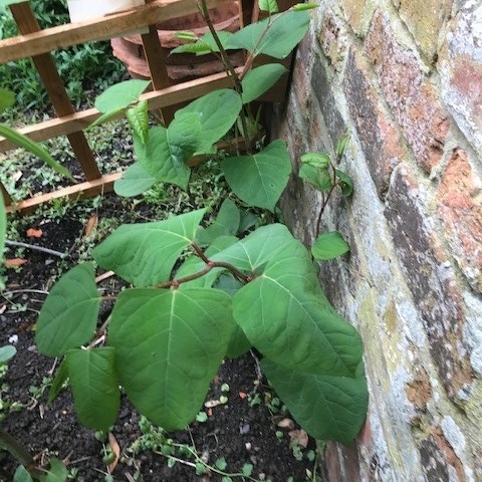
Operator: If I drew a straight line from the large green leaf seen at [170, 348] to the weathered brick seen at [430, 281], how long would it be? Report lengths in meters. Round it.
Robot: 0.20 meters
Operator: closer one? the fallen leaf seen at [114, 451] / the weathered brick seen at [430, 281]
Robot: The weathered brick is in front.
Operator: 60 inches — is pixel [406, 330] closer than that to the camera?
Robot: yes
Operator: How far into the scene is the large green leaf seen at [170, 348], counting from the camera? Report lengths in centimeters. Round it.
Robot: Depth: 59 centimeters.
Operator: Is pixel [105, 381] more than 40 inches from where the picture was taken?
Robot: no
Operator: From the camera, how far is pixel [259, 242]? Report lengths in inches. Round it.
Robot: It's roughly 28 inches from the lens.
